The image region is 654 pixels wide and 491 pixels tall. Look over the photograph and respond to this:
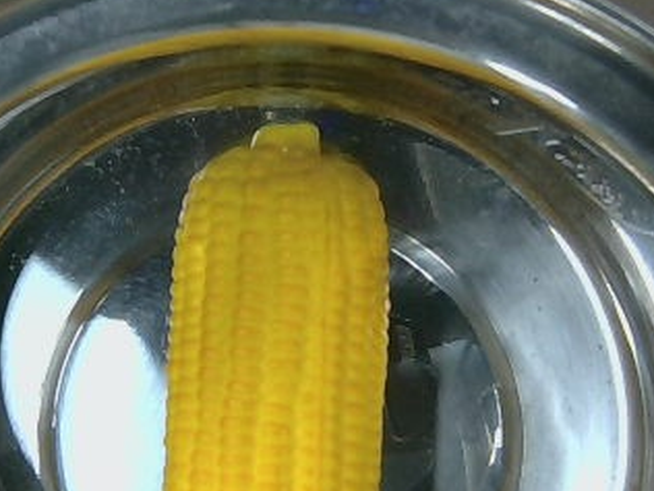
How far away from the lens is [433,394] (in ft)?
0.90

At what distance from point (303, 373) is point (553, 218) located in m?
0.07

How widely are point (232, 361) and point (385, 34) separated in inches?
3.18

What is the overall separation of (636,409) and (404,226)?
7.2 centimetres

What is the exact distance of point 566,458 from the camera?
0.26 meters

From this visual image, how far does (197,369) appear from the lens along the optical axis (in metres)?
0.21

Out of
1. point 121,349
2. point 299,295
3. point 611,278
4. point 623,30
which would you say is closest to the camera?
point 623,30

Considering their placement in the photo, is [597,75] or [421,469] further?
[421,469]

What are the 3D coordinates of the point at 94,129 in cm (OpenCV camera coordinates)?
(-5.4, -2.7, 21.7)

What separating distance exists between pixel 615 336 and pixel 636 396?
0.050 ft

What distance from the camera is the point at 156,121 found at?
0.23 metres

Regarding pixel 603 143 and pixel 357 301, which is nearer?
pixel 603 143

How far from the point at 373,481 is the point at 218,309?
51 millimetres

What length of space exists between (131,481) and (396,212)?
10.8cm

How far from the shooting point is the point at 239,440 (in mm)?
208

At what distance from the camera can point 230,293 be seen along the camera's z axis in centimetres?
20.8

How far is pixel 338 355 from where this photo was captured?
21.0 centimetres

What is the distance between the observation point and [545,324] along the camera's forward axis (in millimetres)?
257

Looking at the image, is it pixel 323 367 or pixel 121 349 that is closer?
pixel 323 367

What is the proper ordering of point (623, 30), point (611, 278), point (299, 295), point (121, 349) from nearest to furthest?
point (623, 30)
point (299, 295)
point (611, 278)
point (121, 349)

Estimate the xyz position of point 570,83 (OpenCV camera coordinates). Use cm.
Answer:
(4.2, -2.8, 17.0)

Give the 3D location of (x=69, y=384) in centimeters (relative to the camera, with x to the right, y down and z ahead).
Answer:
(-7.3, 3.9, 26.8)

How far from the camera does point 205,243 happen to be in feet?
0.69
